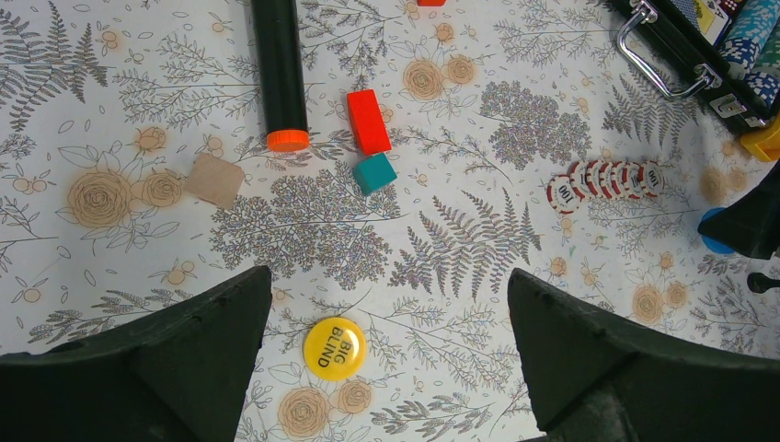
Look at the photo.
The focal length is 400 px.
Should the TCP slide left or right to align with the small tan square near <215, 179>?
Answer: left
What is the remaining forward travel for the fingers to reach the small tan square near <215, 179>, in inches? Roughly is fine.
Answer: 5 inches
